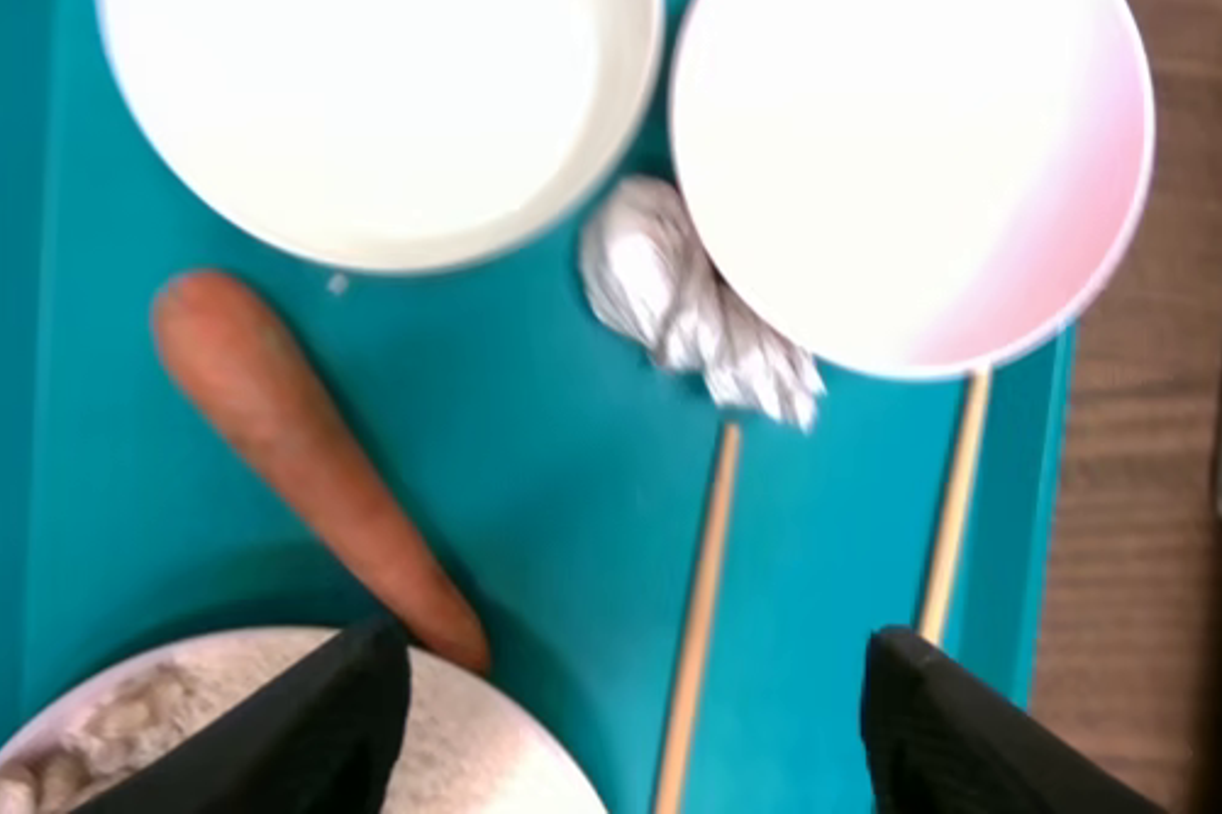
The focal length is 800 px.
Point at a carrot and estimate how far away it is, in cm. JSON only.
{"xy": [237, 366], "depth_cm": 19.6}
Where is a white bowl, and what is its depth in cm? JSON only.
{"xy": [384, 84], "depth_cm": 21.1}
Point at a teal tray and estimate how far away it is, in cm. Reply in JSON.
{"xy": [118, 544], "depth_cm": 21.9}
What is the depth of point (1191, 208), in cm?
25.0
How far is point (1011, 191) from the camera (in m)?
0.192
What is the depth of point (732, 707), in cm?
24.0
